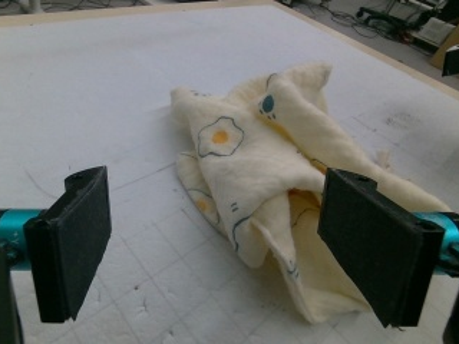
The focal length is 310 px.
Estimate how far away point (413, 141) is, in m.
0.292
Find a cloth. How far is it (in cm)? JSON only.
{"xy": [268, 138], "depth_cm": 17.6}
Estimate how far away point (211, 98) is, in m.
0.217
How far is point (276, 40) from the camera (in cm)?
40.8
